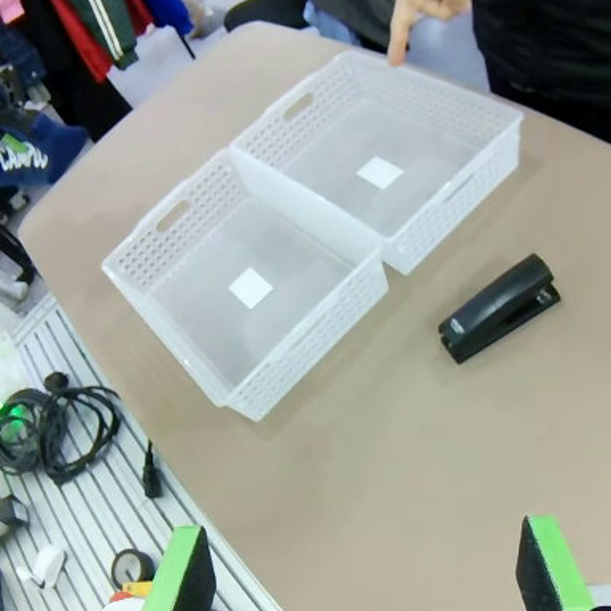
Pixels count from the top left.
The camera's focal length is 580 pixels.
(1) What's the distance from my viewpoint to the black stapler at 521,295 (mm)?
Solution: Close to 493 mm.
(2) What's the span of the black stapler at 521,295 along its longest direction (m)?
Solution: 0.116 m, roughly.
